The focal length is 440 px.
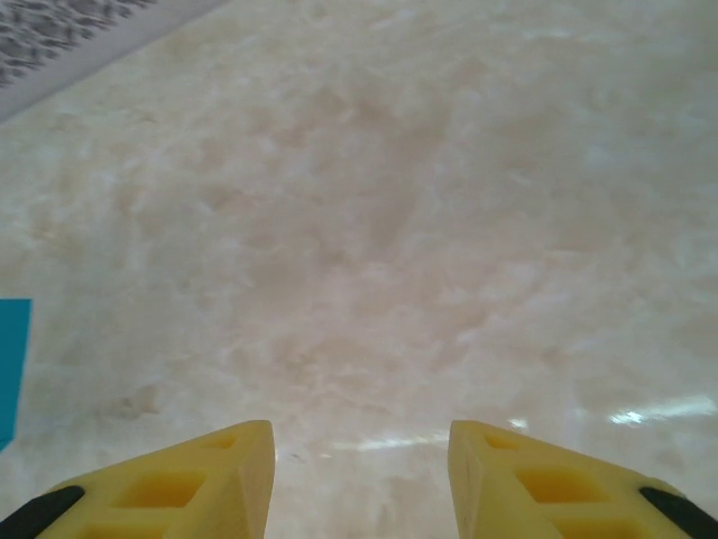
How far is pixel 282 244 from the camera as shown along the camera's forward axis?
0.371 m

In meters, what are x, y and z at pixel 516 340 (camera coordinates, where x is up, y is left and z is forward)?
(-0.043, -0.102, 0.285)

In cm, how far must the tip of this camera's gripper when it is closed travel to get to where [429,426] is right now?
21.1

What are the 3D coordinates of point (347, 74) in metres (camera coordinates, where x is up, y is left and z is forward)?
(0.179, 0.011, 0.395)

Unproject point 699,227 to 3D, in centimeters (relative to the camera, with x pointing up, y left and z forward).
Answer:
(2.9, -20.7, 26.6)

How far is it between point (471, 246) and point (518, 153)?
7.7 centimetres

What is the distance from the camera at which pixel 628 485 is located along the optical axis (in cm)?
6.4

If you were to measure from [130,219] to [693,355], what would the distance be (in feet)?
1.563

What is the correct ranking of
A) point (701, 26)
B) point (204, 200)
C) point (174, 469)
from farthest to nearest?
point (204, 200), point (701, 26), point (174, 469)

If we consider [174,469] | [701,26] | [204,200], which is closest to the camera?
[174,469]

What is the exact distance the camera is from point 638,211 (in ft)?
0.919

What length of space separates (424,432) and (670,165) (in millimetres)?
235

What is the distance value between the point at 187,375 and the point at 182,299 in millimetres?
69

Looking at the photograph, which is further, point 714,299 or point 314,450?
point 314,450

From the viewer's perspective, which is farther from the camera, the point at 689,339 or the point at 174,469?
the point at 689,339

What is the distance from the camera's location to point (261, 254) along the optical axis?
1.231ft

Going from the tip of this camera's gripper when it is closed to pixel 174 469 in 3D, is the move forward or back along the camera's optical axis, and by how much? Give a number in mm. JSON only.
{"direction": "back", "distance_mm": 24}

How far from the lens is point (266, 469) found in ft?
0.289

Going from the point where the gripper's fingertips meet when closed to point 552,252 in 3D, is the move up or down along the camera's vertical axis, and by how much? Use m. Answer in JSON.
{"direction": "up", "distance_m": 0.050}

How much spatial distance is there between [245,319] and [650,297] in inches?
11.36

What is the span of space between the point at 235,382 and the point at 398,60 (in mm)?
303

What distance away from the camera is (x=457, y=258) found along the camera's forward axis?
12.36 inches

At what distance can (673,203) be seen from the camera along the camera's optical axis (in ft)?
0.900

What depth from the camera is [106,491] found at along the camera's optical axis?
0.206ft

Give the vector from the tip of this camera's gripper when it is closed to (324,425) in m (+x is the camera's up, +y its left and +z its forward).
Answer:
(-0.072, 0.025, 0.221)

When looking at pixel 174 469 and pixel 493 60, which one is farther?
pixel 493 60

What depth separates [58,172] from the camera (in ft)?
1.672
